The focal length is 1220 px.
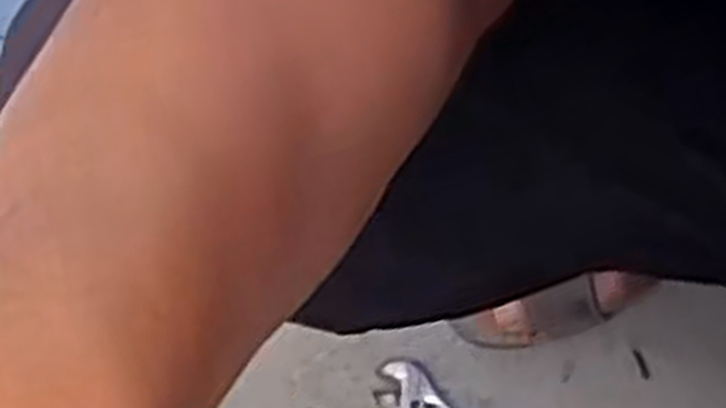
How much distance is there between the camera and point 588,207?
44.2 centimetres

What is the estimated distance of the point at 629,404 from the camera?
2.316ft

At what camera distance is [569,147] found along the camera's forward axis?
0.429 m

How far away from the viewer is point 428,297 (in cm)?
44.1

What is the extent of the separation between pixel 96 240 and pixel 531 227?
0.895 ft

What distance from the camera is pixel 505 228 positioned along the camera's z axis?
0.436m

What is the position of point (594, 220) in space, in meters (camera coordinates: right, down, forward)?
(0.085, 0.006, 0.446)

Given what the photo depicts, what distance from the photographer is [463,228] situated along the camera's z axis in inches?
16.95

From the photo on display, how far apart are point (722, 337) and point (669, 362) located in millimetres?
33

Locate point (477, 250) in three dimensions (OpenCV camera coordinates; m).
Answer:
(0.041, 0.017, 0.435)

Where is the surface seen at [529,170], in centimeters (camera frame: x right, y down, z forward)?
(5.9, -1.2, 42.9)

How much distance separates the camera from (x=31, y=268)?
180 mm

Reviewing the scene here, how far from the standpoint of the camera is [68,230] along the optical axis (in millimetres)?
187

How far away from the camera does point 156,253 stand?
0.614 ft
